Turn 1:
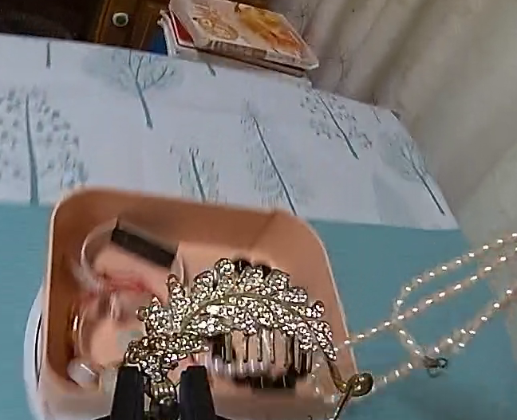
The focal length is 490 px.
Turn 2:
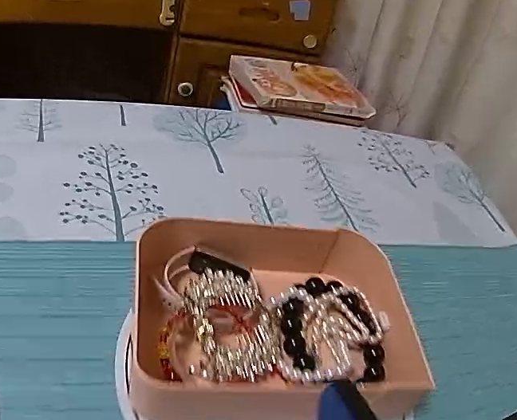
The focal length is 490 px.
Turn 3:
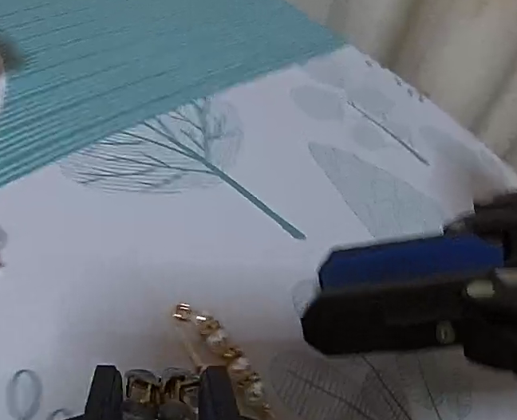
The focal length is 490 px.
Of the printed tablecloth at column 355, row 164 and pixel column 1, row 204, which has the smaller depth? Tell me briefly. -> Should be pixel column 1, row 204.
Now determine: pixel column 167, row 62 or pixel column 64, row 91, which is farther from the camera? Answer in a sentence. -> Pixel column 167, row 62 lies farther out.
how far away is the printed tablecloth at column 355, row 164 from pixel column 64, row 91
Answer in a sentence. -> That's roughly 0.145 m.
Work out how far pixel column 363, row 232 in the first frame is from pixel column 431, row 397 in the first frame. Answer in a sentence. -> The distance is about 0.159 m.
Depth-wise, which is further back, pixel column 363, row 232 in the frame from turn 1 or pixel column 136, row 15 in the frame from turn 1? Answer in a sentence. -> It would be pixel column 136, row 15 in the frame from turn 1.
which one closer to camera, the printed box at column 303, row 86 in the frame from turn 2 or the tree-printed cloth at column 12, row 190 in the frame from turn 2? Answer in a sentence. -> The closer one is the tree-printed cloth.
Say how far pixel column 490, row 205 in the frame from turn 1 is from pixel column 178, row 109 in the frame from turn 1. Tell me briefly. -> Best guess: 0.371 m.
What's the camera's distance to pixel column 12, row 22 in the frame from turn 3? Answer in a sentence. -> Its depth is about 0.244 m.
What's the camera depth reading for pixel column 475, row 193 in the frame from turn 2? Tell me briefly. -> Roughly 0.564 m from the viewpoint.
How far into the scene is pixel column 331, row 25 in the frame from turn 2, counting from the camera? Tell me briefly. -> 1.061 m, roughly.
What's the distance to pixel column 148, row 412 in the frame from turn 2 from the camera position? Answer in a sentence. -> The depth is 0.249 m.
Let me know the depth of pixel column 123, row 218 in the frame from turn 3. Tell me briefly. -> Maybe 0.170 m.
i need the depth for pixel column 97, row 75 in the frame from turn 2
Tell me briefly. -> Close to 1.100 m.
